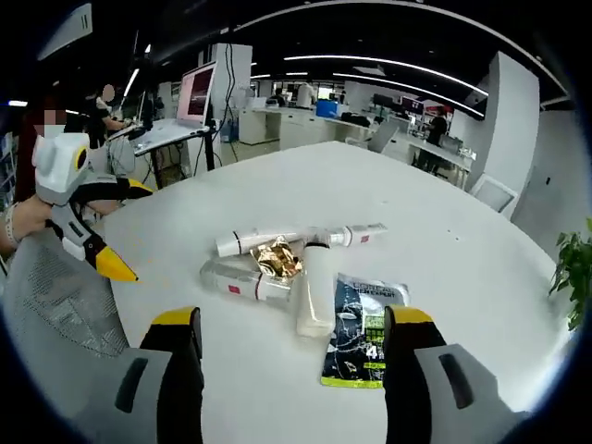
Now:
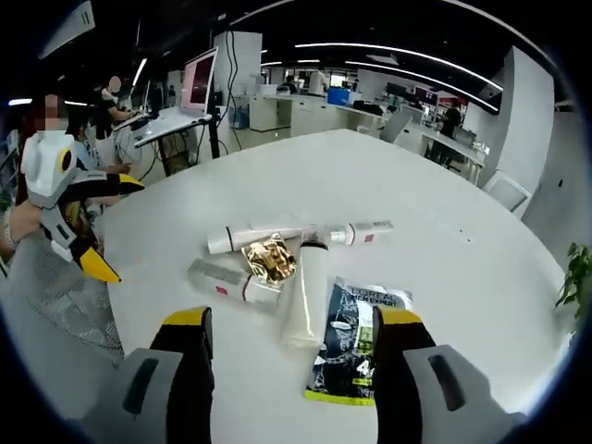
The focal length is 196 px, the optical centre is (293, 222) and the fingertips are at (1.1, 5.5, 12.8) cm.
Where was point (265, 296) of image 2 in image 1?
[276, 293]
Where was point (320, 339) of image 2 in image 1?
[331, 329]
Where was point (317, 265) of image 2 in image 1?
[322, 264]
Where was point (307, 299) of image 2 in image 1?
[315, 294]
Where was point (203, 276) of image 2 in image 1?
[216, 275]
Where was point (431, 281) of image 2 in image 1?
[425, 275]
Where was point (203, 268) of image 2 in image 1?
[214, 268]
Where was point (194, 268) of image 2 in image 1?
[206, 269]
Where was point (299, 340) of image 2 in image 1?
[312, 331]
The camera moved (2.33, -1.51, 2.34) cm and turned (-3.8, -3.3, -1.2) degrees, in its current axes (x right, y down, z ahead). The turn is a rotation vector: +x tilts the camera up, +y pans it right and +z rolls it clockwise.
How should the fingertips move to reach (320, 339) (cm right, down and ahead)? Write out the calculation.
In image 1: (331, 329)
Lens distortion: too large to triangulate
Estimated depth ≈ 15.8 cm
Right of the camera ≈ 2.6 cm
Down from the camera ≈ 10.9 cm
Offset = (right, down, depth) - fingertips = (2.6, 10.9, 15.8) - (1.1, 5.5, 12.8) = (1.5, 5.4, 3.0) cm
Between the fingers? no
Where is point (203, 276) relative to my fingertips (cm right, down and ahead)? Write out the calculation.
In image 1: (216, 275)
Lens distortion: too large to triangulate
Estimated depth ≈ 21.4 cm
Right of the camera ≈ -10.8 cm
Down from the camera ≈ 6.5 cm
Offset = (right, down, depth) - fingertips = (-10.8, 6.5, 21.4) - (1.1, 5.5, 12.8) = (-11.9, 1.0, 8.6) cm
Between the fingers? no
